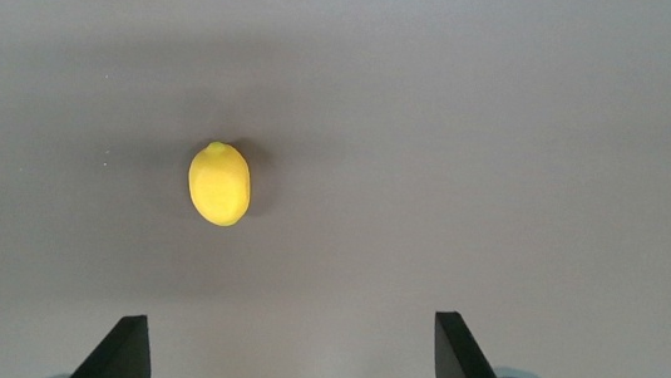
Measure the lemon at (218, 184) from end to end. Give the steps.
Physical span ~ 8.6 cm
Edges: (218, 142), (218, 225)
Apparent span = 225 - 142 = 83 px
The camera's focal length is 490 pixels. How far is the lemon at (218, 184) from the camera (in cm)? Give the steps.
Distance from the camera = focal length * physical span / apparent span = 490 * 8.6 / 83 = 50.8 cm
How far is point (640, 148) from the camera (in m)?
0.534
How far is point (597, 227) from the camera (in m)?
0.563
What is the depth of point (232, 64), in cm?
50.2
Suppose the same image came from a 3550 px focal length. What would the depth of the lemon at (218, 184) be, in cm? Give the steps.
Distance from the camera = focal length * physical span / apparent span = 3550 * 8.6 / 83 = 367.8 cm
